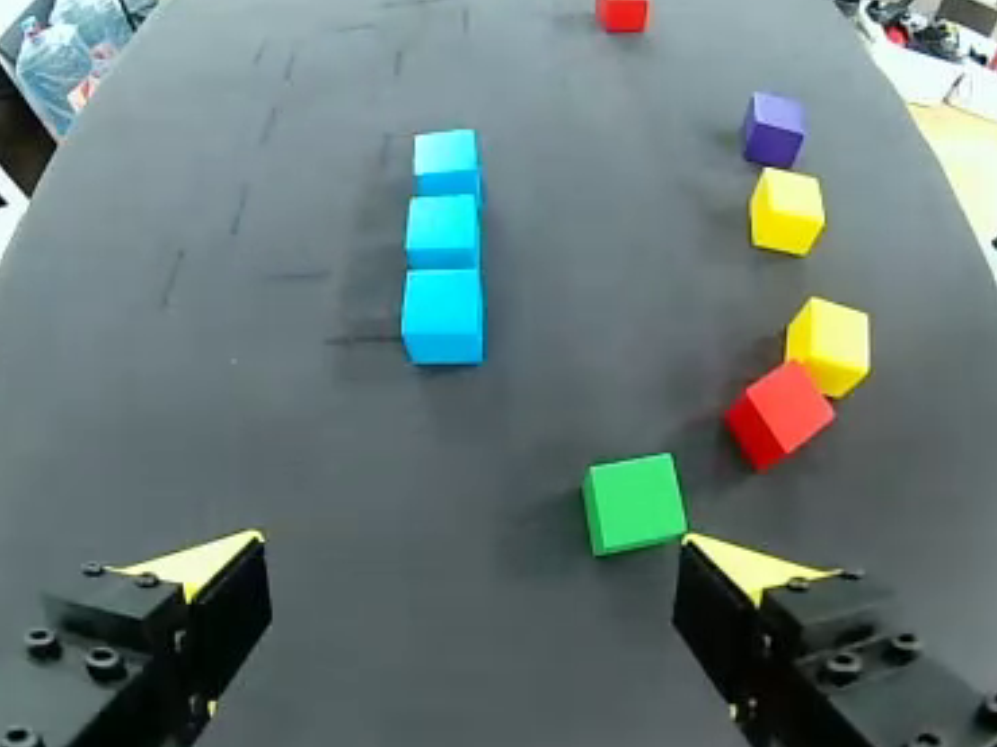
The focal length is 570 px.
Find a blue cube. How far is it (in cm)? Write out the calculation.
Location: (440, 297)
Edges: (443, 271), (443, 362)
Size in the image = 362 - 271 = 91 px
True size ≈ 3.8 cm
Distance from the camera = focal length · true size / size in the image = 570 · 3.8 / 91 = 23.8 cm
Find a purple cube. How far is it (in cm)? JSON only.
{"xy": [777, 120], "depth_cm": 26.5}
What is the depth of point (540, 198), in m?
0.288
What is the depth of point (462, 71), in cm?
34.7
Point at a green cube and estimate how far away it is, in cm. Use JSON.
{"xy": [634, 497], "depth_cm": 18.6}
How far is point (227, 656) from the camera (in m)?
0.078
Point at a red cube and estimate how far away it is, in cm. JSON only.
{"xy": [782, 411], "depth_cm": 19.3}
